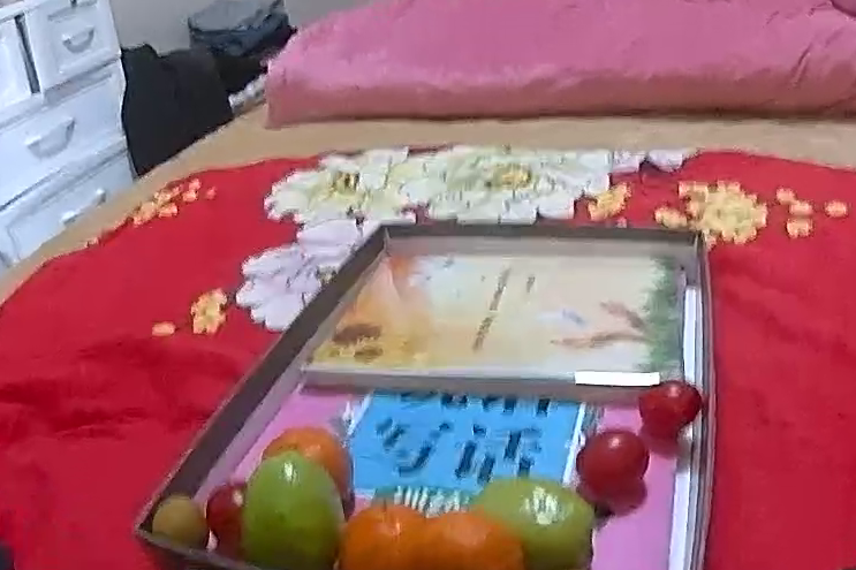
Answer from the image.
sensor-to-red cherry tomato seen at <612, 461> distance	29.5cm
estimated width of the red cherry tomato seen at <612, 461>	3.0cm
